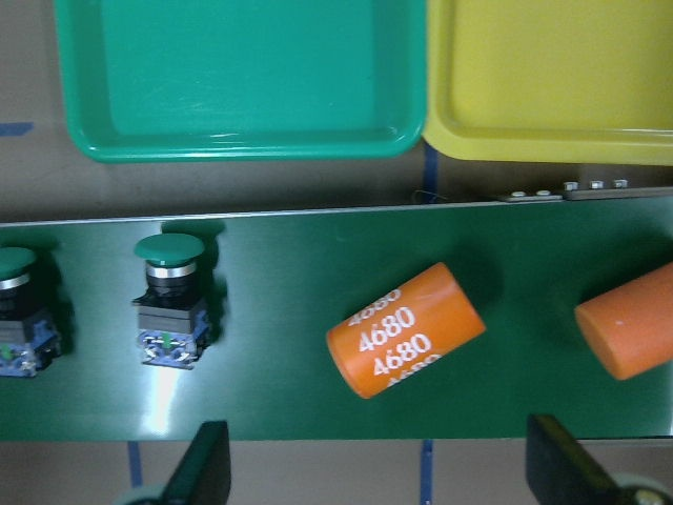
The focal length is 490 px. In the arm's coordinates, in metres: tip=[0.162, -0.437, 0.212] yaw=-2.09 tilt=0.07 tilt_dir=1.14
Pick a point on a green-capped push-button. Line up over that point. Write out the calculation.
Green-capped push-button: pixel (166, 249)
Going straight down, the gripper lands at: (376, 340)
Offset right in the image: about -0.124 m
Offset up in the image: about 0.049 m
Image right, in the arm's axes = (cos(yaw), sin(yaw)) = (cos(-2.09), sin(-2.09)) = (-0.496, -0.868)
Image up, in the arm's axes = (-sin(yaw), cos(yaw)) = (0.868, -0.496)
Move = offset right * image right + offset up * image up = -0.124 * (-0.496, -0.868) + 0.049 * (0.868, -0.496) = (0.104, 0.083) m
Target = tip + move = (0.162, -0.437) + (0.104, 0.083) = (0.266, -0.354) m
Distance to move = sqrt(0.104^2 + 0.083^2) = 0.133 m
Lined up to begin with (within 0.02 m)? 0.133 >= 0.02, so no
